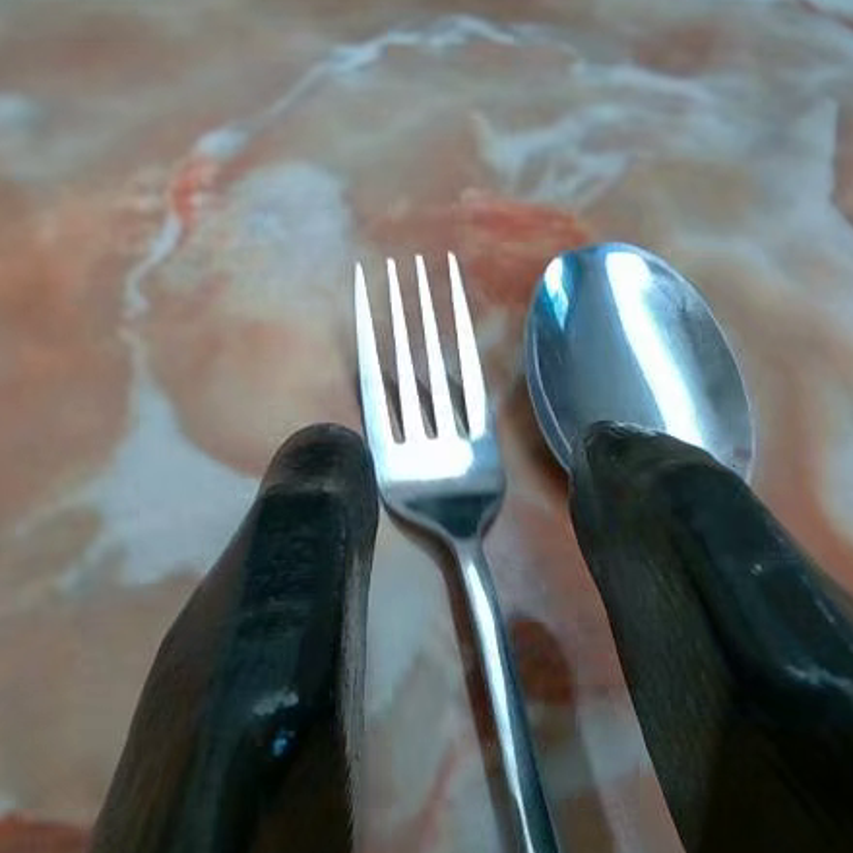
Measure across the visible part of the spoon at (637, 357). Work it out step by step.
Physical size: about 3.9 cm
Opposite edges: (527, 352), (736, 363)
Size in the image = sqrt((736 - 527)^2 + (363 - 352)^2) = 209 px
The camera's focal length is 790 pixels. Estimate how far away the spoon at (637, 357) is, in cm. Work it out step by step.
Distance from the camera = focal length * physical size / size in the image = 790 * 3.9 / 209 = 14.7 cm
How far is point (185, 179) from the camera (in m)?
0.20
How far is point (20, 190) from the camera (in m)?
0.19
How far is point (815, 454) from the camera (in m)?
0.15
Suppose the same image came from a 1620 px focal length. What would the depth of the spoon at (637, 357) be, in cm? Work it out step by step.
Distance from the camera = focal length * physical size / size in the image = 1620 * 3.9 / 209 = 30.2 cm
